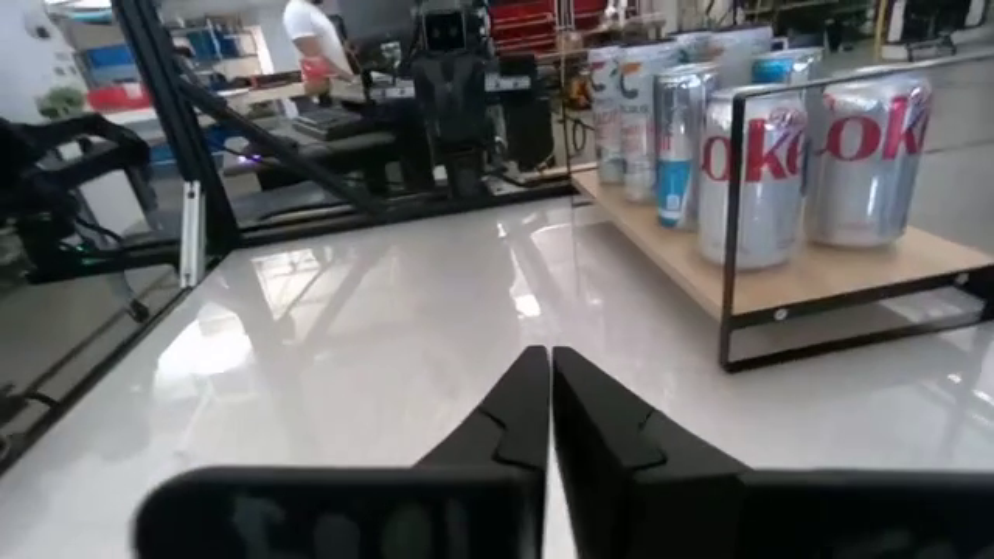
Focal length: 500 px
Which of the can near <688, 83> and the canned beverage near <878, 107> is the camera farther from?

the can

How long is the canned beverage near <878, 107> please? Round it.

roughly 11cm

